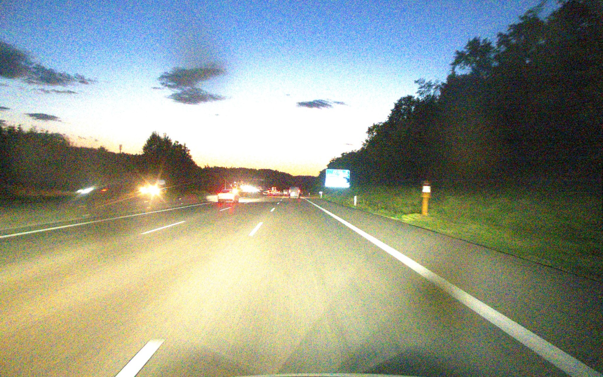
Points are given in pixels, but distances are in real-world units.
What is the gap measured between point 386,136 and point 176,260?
4951 cm

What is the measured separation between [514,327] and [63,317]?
204 inches

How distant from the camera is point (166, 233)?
53.8 feet

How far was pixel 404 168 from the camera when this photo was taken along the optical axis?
48811 mm

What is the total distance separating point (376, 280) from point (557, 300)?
2719 mm

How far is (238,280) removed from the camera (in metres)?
8.34

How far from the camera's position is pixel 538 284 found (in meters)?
8.42

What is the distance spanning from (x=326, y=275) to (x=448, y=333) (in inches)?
141

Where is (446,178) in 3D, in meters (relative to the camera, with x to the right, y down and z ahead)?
(10.86, -0.50, 39.28)

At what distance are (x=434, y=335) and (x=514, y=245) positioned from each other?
9.96 metres

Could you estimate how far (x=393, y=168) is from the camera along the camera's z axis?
171ft

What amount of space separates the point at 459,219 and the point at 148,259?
52.4ft

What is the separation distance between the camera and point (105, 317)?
5.91m

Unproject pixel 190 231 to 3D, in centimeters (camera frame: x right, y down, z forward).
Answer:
(-405, 152, 1771)

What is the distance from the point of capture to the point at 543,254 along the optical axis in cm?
1234

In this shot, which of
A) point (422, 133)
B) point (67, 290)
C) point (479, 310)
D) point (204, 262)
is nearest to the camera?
point (479, 310)

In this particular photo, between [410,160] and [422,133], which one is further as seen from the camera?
[410,160]

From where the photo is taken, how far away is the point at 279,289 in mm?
7659

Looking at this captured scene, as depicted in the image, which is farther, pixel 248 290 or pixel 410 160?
pixel 410 160

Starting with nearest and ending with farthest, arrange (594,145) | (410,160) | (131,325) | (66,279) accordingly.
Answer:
(131,325), (66,279), (594,145), (410,160)

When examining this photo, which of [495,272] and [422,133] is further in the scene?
[422,133]

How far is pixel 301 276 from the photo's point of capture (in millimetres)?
8722

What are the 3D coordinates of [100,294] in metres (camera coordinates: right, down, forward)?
(-2.92, 1.46, 7.17)
